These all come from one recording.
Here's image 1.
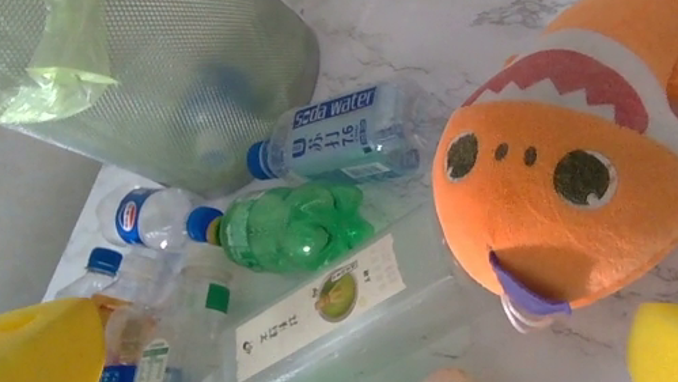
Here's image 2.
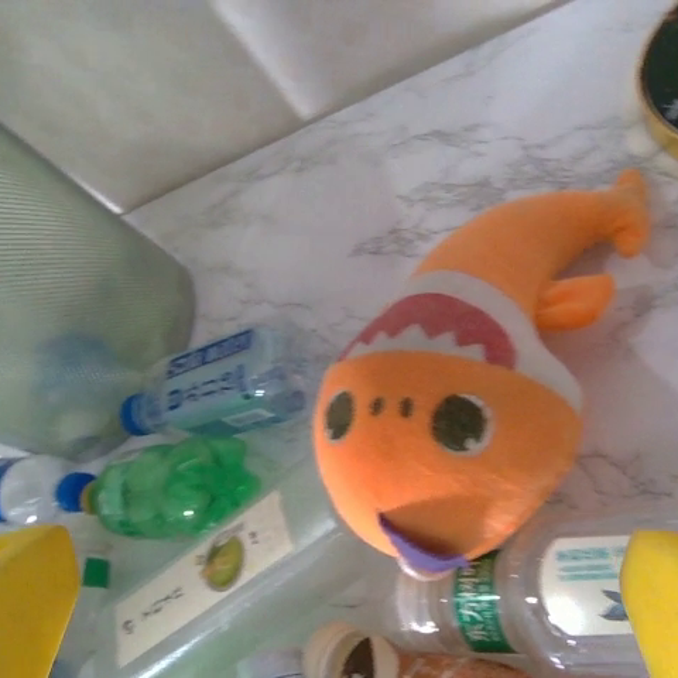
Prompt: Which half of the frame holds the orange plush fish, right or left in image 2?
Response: right

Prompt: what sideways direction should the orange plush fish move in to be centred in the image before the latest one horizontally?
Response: left

